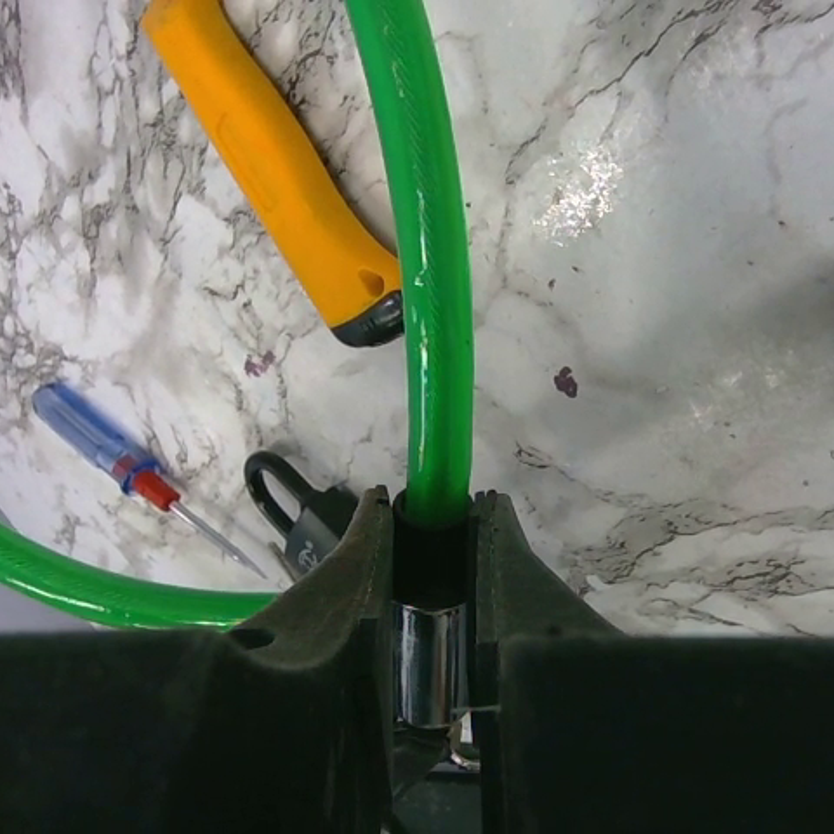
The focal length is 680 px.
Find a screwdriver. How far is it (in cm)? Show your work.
Position in the image: (73, 417)
Edges: (40, 387), (238, 562)
Apparent span = sqrt((238 - 40)**2 + (562 - 387)**2) = 264 px
Real span ~ 16.1 cm
Distance = focal length * real span / apparent span = 680 * 16.1 / 264 = 41.5 cm
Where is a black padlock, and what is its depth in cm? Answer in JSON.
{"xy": [311, 534], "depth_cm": 28.0}
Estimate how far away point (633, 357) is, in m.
0.185
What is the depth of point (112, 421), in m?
0.398
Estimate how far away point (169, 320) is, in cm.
30.9
